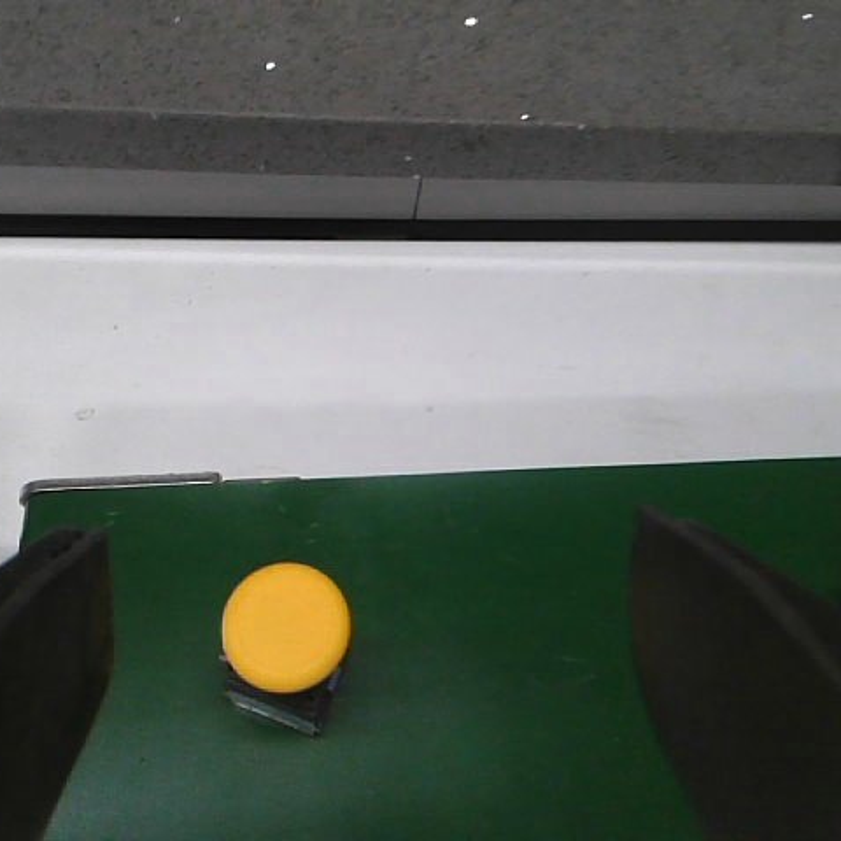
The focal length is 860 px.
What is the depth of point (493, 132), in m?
0.443
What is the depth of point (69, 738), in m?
0.090
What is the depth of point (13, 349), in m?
0.461
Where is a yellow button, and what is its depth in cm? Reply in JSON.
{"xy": [286, 617], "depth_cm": 25.6}
